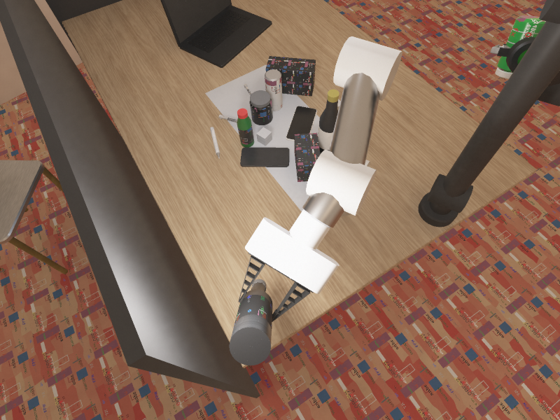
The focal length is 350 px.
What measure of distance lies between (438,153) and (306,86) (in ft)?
1.58

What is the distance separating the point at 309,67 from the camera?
1.15 meters

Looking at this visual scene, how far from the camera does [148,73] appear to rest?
1316mm

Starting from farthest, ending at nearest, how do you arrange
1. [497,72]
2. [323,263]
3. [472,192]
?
[472,192]
[497,72]
[323,263]

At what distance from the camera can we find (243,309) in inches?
22.13

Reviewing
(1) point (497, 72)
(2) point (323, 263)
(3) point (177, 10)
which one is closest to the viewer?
(2) point (323, 263)

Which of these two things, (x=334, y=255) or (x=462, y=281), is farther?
(x=462, y=281)

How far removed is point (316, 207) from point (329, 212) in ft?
0.07

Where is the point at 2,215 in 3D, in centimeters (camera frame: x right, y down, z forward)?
(-123.7, 2.3, 155.4)

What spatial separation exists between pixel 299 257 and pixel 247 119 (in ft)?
1.90

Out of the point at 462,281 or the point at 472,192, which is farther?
the point at 462,281

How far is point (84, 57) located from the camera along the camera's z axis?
137.4 cm

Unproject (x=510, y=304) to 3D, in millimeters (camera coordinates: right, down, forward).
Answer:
(1145, 471, 1730)

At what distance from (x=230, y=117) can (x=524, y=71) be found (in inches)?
33.19

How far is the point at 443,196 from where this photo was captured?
86.8cm

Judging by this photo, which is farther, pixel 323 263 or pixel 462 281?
pixel 462 281

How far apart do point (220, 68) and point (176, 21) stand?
24.2 centimetres

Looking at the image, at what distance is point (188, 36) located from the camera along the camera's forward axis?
1382mm

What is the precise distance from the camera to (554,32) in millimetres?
507

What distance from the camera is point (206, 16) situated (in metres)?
1.41

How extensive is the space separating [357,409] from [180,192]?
1.23 m

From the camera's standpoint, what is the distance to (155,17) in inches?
58.66

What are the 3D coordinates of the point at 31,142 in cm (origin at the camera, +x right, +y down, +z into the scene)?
(-169.7, -46.1, 237.7)
